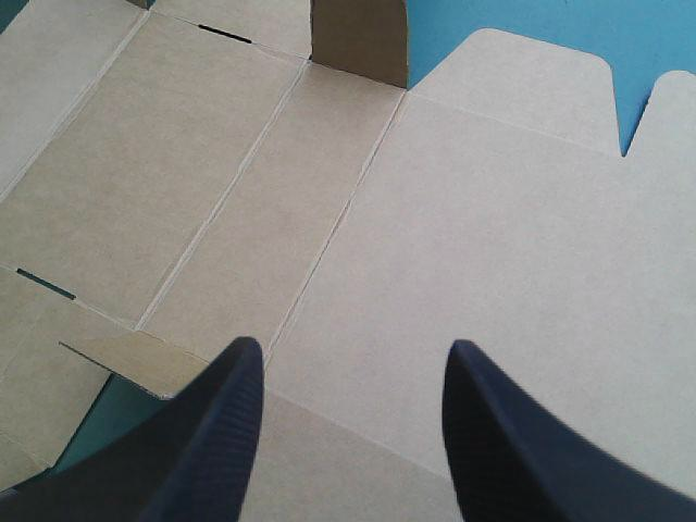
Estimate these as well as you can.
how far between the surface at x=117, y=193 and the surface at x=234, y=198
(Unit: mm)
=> 99mm
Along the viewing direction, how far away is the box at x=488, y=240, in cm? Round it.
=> 41cm
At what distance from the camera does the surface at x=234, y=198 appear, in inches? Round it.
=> 17in
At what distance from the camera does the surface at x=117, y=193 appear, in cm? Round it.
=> 45cm
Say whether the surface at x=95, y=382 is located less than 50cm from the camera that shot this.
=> yes
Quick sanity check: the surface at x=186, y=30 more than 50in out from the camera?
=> no
